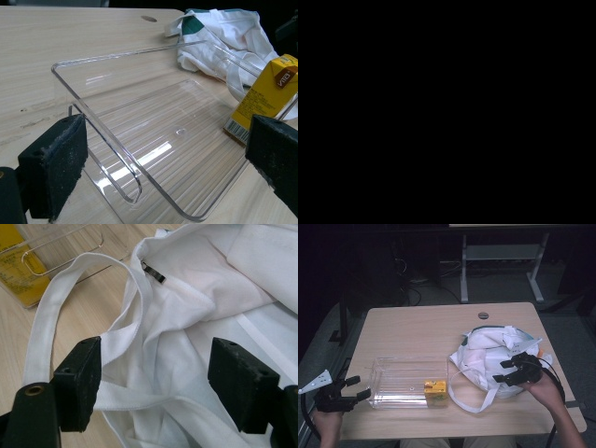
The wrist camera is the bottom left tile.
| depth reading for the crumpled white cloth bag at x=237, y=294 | 21.4 cm. |
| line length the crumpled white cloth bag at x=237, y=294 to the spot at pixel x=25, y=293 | 22.6 cm. |
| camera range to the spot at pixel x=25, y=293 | 21.2 cm. |
